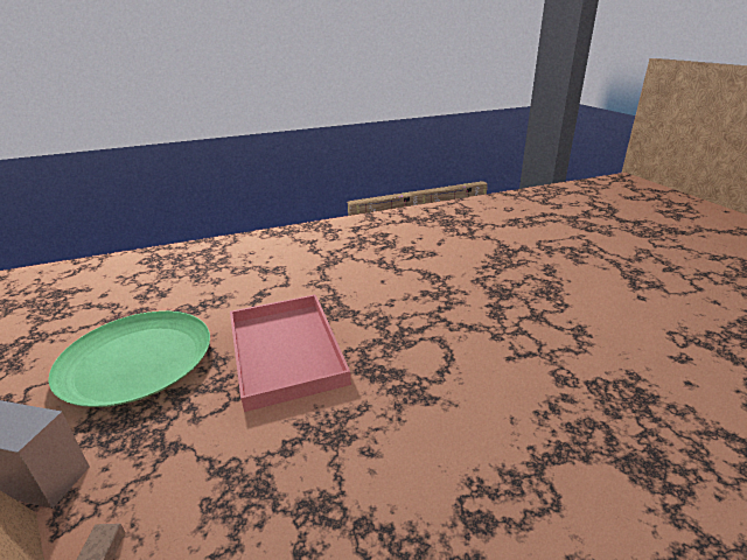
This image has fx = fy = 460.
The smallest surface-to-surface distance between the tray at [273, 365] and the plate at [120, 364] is 2.9 cm.
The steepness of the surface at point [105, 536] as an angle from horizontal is 1 deg.
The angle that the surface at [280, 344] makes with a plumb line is 90 deg.
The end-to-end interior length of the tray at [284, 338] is 17.8 cm.
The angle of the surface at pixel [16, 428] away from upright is 90 deg.
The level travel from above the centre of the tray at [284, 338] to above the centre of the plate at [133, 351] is 19.1 cm.
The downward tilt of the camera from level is 30 deg.
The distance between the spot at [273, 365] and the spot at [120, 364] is 20.0 cm.
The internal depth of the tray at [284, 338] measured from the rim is 1.8 cm.
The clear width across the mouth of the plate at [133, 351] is 18.6 cm.
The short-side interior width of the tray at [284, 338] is 11.9 cm.
